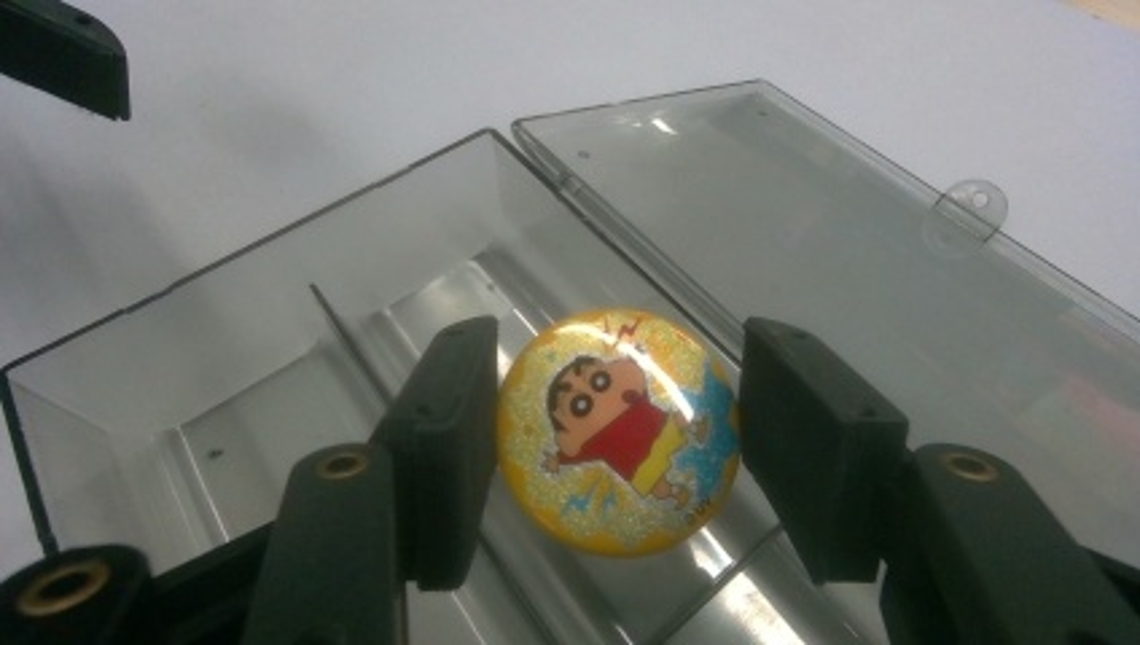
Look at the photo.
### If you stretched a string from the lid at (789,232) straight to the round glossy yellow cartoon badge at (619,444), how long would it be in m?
0.137

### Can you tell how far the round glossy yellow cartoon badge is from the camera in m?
0.086

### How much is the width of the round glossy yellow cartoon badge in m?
0.036

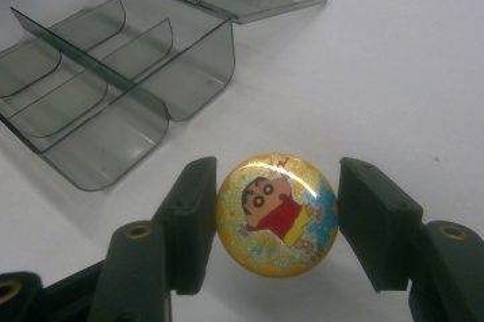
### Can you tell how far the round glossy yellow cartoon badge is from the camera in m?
0.086

